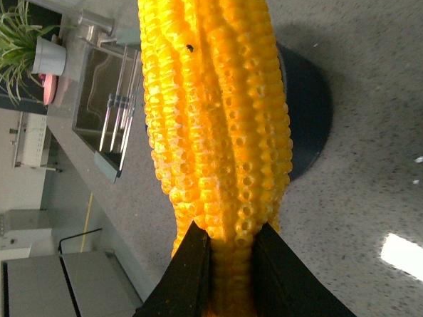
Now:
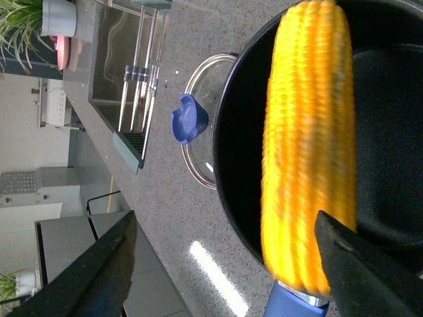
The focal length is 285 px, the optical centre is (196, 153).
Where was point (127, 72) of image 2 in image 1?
[110, 99]
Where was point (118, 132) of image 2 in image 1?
[99, 151]
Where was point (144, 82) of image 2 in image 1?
[124, 110]
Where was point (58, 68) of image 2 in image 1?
[43, 103]
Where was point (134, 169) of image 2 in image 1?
[113, 179]
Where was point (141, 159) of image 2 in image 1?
[119, 169]
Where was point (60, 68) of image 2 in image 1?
[45, 103]
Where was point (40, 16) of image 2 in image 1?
[33, 56]
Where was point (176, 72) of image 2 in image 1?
hidden
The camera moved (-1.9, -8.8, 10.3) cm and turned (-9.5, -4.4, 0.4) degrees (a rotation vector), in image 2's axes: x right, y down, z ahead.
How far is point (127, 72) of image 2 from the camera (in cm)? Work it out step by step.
Match in image 1: (110, 99)
Lens distortion: small
Without the rotation = (110, 99) rotated by (9.5, 4.4, -0.4) degrees = (130, 50)
Disparity in y = 50 - 72 = -22 px
Pixels from centre = 50 - 153 = -103 px
Depth = (focal length * move down - pixels from centre * move ahead) / disparity = (285 * (-8.8) - (-103) * 10.3) / (-22) = (-2508 - (-1060.9)) / (-22) = -1447.1 / (-22) = 65.8 cm
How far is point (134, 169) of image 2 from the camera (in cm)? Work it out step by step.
Match in image 1: (113, 179)
Lens distortion: small
Without the rotation = (113, 179) rotated by (9.5, 4.4, -0.4) degrees = (136, 132)
Disparity in y = 132 - 169 = -37 px
Pixels from centre = 132 - 153 = -21 px
Depth = (focal length * move down - pixels from centre * move ahead) / disparity = (285 * (-8.8) - (-21) * 10.3) / (-37) = (-2508 - (-216.3)) / (-37) = -2291.7 / (-37) = 61.9 cm
